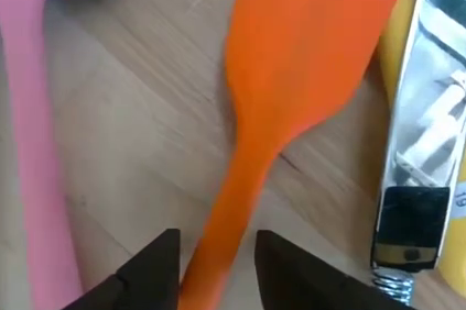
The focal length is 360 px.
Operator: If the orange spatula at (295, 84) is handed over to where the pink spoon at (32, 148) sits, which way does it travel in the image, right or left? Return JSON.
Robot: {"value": "left"}
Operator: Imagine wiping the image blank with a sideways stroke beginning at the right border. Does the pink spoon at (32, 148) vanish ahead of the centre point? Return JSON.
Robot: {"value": "no"}
